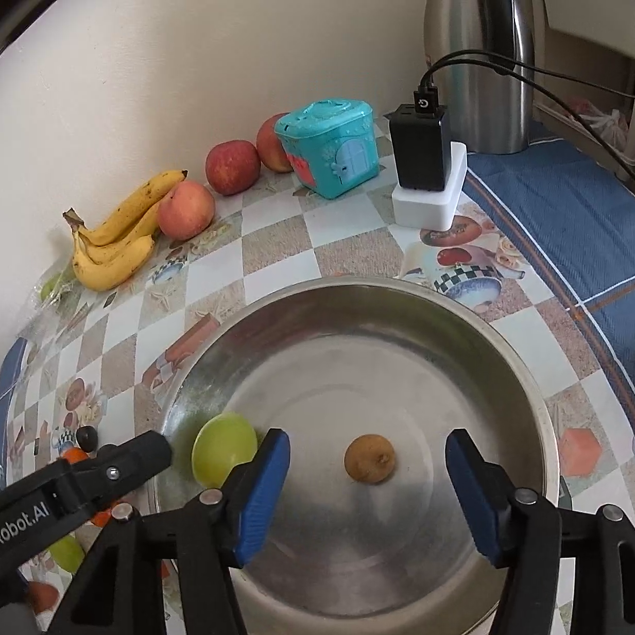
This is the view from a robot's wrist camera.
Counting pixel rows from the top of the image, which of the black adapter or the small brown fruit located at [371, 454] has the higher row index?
the small brown fruit

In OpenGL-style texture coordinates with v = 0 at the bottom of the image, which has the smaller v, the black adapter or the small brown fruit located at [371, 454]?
the small brown fruit

